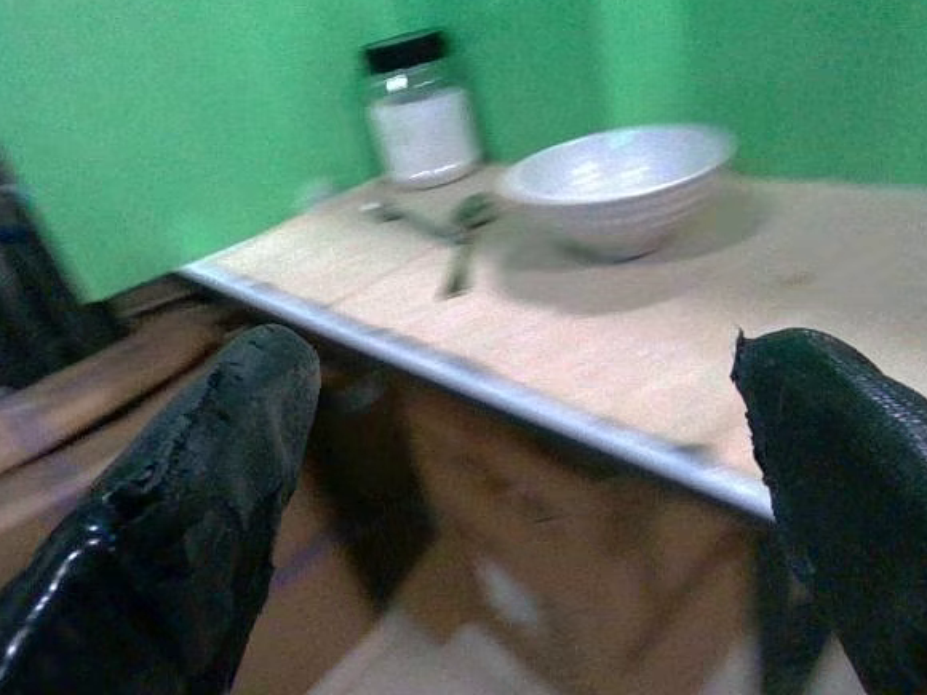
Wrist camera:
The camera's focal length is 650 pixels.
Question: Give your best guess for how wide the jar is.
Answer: 0.113 m

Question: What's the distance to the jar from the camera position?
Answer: 0.688 m

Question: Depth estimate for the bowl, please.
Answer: 0.397 m

